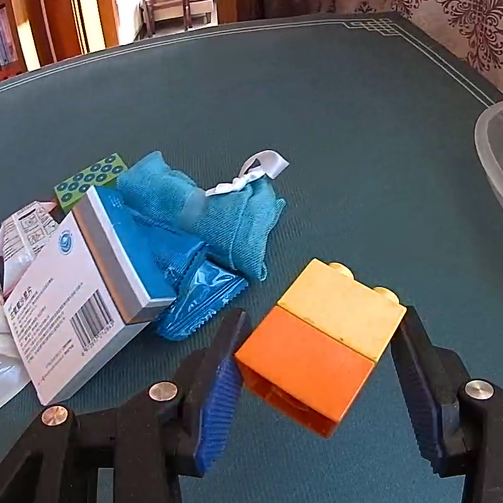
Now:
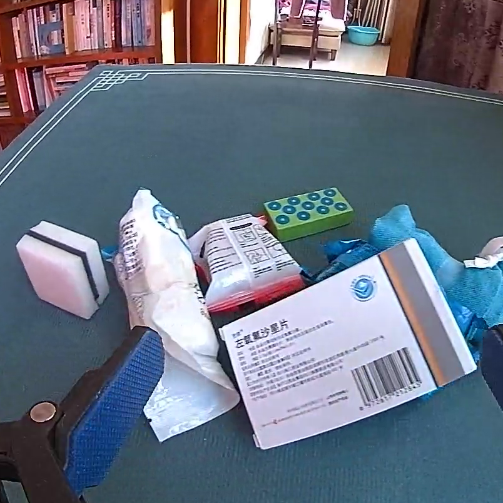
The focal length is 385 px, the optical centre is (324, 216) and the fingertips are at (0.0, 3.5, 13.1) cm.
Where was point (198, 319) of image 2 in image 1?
out of view
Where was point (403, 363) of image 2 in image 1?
[98, 305]
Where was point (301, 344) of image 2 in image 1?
[40, 304]
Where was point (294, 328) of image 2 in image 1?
[35, 292]
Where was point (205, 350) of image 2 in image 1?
out of view
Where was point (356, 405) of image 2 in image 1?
[79, 352]
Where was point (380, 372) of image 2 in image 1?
[86, 317]
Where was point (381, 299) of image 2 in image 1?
[77, 249]
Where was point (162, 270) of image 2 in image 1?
out of view
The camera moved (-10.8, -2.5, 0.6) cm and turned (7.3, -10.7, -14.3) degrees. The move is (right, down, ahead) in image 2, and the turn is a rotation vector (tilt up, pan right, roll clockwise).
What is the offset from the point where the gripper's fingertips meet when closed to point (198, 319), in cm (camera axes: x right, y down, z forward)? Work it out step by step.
Same point in image 1: out of view, so can't triangulate
Depth ~ 17.0 cm
Right of the camera ~ -5.9 cm
Down from the camera ~ 4.8 cm
From the fingertips = (right, down, depth) - fingertips = (-5.9, 4.8, 17.0) - (0.0, 3.5, 13.1) = (-5.9, 1.3, 3.9) cm
Between the fingers? no
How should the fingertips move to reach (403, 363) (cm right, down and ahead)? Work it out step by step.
Same point in image 1: (98, 305)
Lens distortion: too large to triangulate
Depth ~ 14.4 cm
Right of the camera ~ 3.2 cm
Down from the camera ~ 5.9 cm
From the fingertips = (right, down, depth) - fingertips = (3.2, 5.9, 14.4) - (0.0, 3.5, 13.1) = (3.2, 2.4, 1.3) cm
Between the fingers? no
